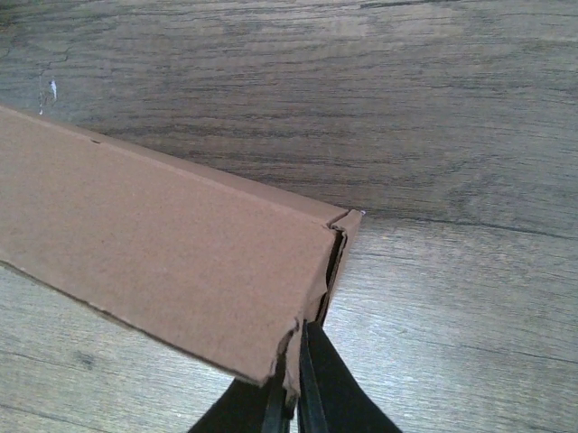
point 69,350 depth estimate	232 mm.
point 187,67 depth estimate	196 mm.
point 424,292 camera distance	176 mm.
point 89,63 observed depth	211 mm.
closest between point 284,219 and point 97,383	Point 284,219.
